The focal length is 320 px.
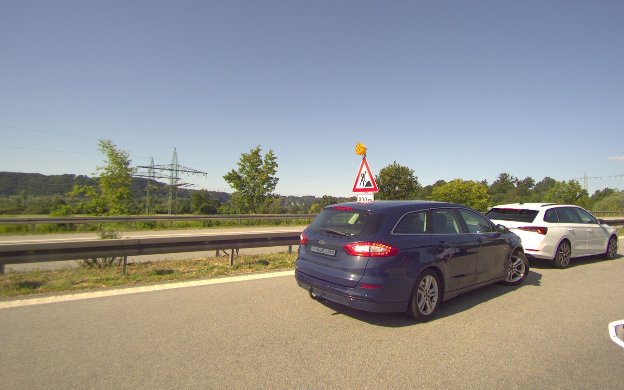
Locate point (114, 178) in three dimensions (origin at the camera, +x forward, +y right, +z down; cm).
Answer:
(2037, -1274, -116)

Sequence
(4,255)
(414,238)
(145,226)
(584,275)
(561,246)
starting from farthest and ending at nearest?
(145,226), (561,246), (584,275), (4,255), (414,238)

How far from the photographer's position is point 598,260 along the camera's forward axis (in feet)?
26.5

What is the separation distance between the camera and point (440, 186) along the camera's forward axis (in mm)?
45706

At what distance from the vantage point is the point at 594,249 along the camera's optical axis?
8.32 m

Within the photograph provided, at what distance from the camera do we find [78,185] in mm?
19769

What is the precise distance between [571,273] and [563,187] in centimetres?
6726

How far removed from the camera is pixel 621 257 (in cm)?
837

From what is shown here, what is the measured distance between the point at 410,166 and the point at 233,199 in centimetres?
2343

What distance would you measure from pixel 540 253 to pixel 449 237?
14.1 feet

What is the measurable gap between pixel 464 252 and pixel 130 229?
16411mm

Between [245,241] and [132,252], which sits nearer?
[132,252]

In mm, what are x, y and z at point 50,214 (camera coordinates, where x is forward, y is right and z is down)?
(17746, -14649, 923)

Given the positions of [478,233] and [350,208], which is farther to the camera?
[478,233]

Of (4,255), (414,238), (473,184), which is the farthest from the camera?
(473,184)

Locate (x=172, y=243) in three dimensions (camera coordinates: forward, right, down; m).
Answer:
(6.04, -2.67, 0.84)

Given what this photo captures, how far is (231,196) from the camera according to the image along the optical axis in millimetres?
26753

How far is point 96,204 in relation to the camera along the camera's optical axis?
2102 centimetres

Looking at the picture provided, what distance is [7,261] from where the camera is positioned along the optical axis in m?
4.81

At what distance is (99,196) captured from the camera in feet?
65.0

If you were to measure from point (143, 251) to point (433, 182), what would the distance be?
46.7 m

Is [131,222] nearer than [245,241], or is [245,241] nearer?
[245,241]

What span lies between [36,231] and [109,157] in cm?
648
